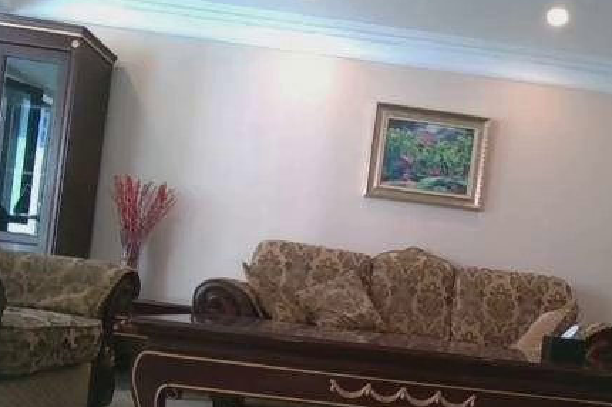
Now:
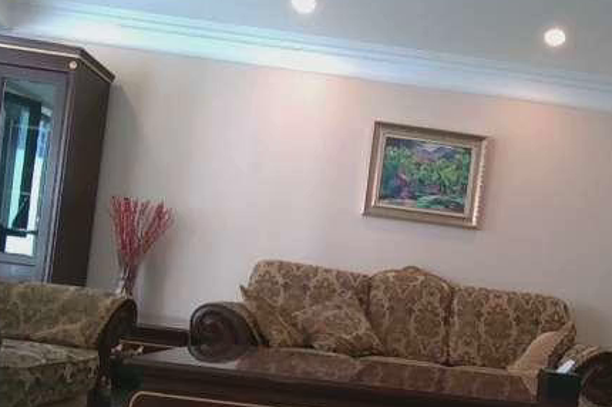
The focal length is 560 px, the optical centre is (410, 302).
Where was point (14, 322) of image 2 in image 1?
[18, 291]
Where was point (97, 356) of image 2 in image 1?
[101, 324]
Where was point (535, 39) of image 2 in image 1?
[538, 18]
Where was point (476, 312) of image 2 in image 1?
[478, 292]
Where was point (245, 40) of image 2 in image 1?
[247, 21]
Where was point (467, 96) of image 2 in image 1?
[469, 77]
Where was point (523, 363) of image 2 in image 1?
[525, 342]
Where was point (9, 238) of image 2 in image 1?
[11, 223]
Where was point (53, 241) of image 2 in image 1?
[55, 219]
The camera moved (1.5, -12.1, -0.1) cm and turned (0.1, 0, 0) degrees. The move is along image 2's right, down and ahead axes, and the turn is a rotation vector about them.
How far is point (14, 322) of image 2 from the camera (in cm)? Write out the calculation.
In image 1: (18, 291)
Lens distortion: small
Without the rotation = (18, 291) rotated by (-0.1, 0, 0) degrees = (18, 292)
Shift in y = 292 − 322 = -30 px
Pixels from centre = 292 − 302 = -10 px
Depth = (focal length × move down − pixels from centre × move ahead) / shift = (560 × (-12.1) − (-10) × (-0.1)) / (-30) = (-6776 − 1) / (-30) = -6777 / (-30) = 225.9 cm
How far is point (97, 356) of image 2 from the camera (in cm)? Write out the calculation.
In image 1: (101, 324)
Lens distortion: small
Without the rotation = (101, 324) rotated by (-0.1, 0, 0) degrees = (101, 325)
Shift in y = 325 − 356 = -31 px
Pixels from centre = 325 − 302 = 23 px
Depth = (focal length × move down − pixels from centre × move ahead) / shift = (560 × (-12.1) − 23 × (-0.1)) / (-31) = (-6776 − (-2.3)) / (-31) = -6773.7 / (-31) = 218.5 cm
